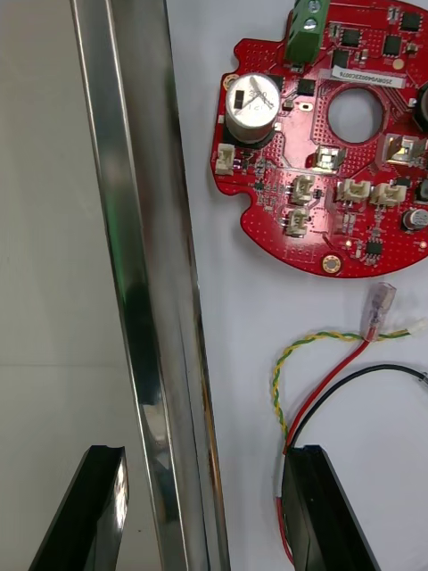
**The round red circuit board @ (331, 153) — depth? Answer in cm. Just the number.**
11.6

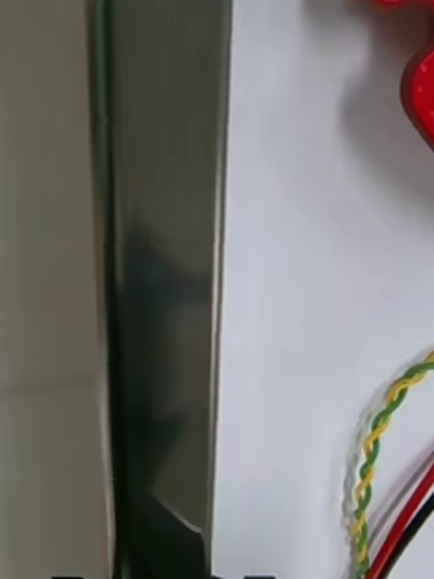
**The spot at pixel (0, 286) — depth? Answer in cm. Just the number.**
12.5

